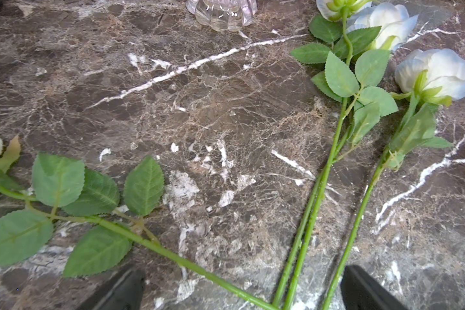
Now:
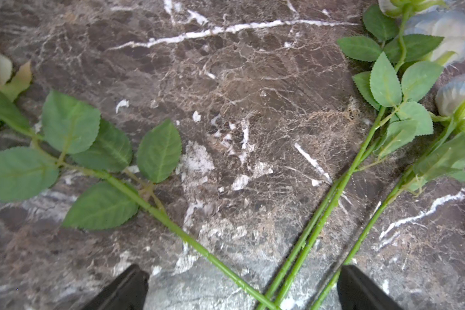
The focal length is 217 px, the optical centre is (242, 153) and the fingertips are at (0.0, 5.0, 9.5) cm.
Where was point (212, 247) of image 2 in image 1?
[210, 267]
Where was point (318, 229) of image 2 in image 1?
[311, 226]
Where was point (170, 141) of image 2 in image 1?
[152, 175]
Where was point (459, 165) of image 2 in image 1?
[429, 134]
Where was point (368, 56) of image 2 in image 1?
[321, 58]
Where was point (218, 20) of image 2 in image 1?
[179, 61]
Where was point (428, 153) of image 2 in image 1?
[400, 129]
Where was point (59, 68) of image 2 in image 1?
[45, 134]
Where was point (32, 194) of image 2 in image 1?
[31, 253]
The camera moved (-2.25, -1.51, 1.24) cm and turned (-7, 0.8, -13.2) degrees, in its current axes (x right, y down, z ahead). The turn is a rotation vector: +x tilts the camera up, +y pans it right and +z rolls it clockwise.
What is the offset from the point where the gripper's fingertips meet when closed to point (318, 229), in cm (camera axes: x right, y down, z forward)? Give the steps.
Same point in image 1: (311, 226)
Lens distortion: small
With the camera's turn undone = (311, 226) rotated by (7, -0.8, 13.2) degrees = (291, 210)
Disparity in x = 291 - 318 = -27 px
Pixels from centre = 291 - 242 = 49 px
Depth = (focal length * move right - pixels from centre * move ahead) / disparity = (217 * (-2.25) - 49 * 1.24) / (-27) = (-488.25 - 60.76) / (-27) = -549.01 / (-27) = 20.3 cm
Right of the camera ≈ 7.1 cm
Down from the camera ≈ 6.7 cm
From the fingertips = (right, down, depth) - fingertips = (7.1, 6.7, 20.3) - (0.0, 5.0, 9.5) = (7.1, 1.7, 10.8) cm
Would closing now pinch that exact spot? no
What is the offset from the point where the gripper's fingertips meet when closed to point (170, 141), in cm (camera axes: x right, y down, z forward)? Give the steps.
Same point in image 1: (152, 175)
Lens distortion: small
With the camera's turn undone = (152, 175) rotated by (7, -0.8, 13.2) degrees = (149, 127)
Disparity in x = 149 - 170 = -21 px
Pixels from centre = 149 - 242 = -93 px
Depth = (focal length * move right - pixels from centre * move ahead) / disparity = (217 * (-2.25) - (-93) * 1.24) / (-21) = (-488.25 - (-115.32)) / (-21) = -372.93 / (-21) = 17.8 cm
Right of the camera = (x - centre x) * depth / focal length = (170 - 242) * 17.8 / 217 = -5.9 cm
Down from the camera = (y - centre y) * depth / focal length = (141 - 153) * 17.8 / 217 = -1.0 cm
From the fingertips = (right, down, depth) - fingertips = (-5.9, -1.0, 17.8) - (0.0, 5.0, 9.5) = (-5.9, -6.0, 8.3) cm
Would closing now pinch that exact spot? no
